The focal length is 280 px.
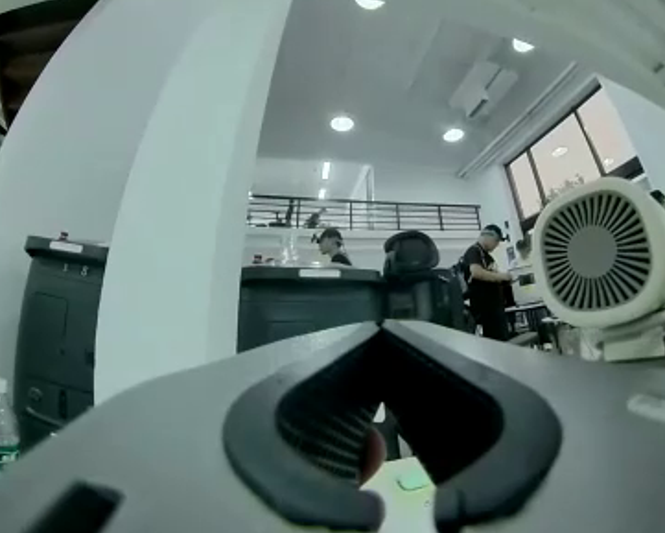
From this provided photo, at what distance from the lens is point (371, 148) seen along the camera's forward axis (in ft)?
22.741

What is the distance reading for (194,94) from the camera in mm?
531

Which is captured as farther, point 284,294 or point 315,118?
point 315,118

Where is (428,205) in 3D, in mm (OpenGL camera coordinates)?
(2509, 1533, -6878)

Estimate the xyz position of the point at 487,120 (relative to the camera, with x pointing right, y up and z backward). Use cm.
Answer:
(378.8, 341.7, -547.0)

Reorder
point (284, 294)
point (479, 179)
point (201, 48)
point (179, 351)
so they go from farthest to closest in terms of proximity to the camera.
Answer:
point (479, 179) > point (284, 294) > point (201, 48) > point (179, 351)

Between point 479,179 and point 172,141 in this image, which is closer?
point 172,141

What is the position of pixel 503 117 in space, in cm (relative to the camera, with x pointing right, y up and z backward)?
(408.6, 338.6, -516.4)

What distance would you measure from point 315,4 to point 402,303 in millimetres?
4955

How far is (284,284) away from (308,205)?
20.164ft

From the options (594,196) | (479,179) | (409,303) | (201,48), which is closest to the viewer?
(594,196)

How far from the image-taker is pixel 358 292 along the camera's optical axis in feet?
3.211

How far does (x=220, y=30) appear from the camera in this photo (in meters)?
0.570

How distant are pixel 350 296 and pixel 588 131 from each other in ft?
20.929

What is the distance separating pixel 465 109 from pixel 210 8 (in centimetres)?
608.3

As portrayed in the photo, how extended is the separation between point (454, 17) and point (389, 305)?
5.151ft

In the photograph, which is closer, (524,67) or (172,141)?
(172,141)

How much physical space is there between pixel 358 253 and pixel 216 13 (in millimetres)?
5697

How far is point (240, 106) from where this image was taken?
541 mm

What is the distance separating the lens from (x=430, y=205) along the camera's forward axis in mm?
6883

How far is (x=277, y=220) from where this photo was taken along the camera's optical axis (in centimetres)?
630.4

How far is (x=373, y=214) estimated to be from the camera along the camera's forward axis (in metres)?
6.665

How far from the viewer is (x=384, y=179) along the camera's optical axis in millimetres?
7104
